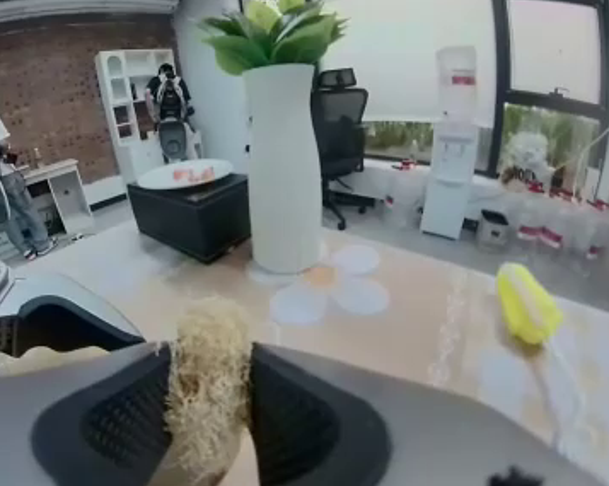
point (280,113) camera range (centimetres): 23.5
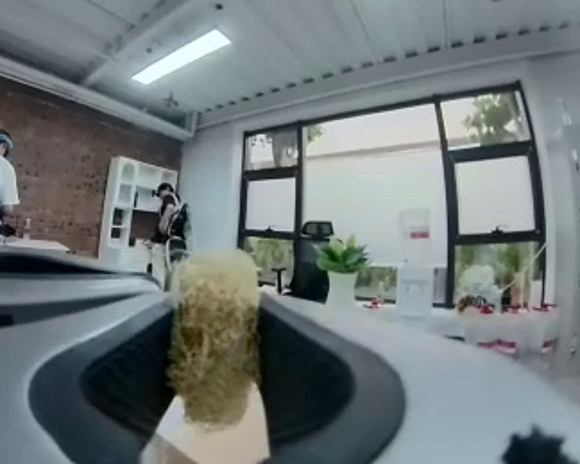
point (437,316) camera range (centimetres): 253.0
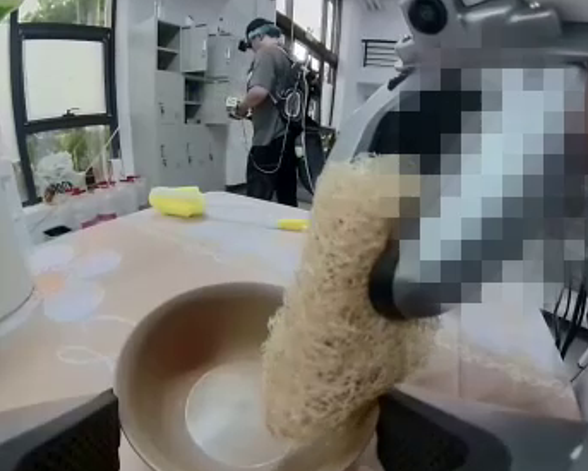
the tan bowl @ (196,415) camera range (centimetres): 10.2
